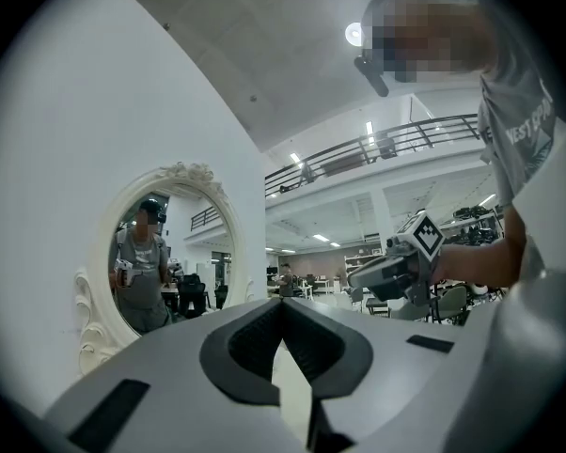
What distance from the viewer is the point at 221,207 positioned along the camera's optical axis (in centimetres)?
57.0

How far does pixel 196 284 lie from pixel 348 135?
19.363ft

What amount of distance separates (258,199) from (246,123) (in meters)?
4.676

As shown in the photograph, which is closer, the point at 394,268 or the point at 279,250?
the point at 394,268

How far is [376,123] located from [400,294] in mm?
5845

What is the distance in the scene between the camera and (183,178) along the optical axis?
0.428 meters

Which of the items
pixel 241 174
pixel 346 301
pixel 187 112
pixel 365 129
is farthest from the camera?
pixel 365 129

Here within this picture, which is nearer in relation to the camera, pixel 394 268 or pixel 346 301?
pixel 394 268

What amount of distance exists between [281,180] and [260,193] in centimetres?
293.4

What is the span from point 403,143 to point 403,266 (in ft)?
13.375

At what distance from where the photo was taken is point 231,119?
0.798 metres

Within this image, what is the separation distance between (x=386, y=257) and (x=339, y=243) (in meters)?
5.617

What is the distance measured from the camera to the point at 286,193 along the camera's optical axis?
317.3cm

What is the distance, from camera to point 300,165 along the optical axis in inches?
140.06

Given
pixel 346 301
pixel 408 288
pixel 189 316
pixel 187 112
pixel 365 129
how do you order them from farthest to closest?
1. pixel 365 129
2. pixel 346 301
3. pixel 189 316
4. pixel 187 112
5. pixel 408 288

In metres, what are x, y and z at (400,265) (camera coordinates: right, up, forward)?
(0.206, -0.068, 0.201)

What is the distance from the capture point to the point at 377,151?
2.578m

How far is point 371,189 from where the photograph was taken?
7.130ft

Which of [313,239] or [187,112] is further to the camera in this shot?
[313,239]

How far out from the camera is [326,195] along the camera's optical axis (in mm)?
2655

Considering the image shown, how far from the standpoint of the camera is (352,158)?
272.5 cm

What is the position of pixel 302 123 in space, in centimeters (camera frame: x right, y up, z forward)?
(61.0, 326.7, 392.1)

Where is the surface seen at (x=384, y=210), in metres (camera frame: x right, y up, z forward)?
(1.622, 0.254, 2.000)
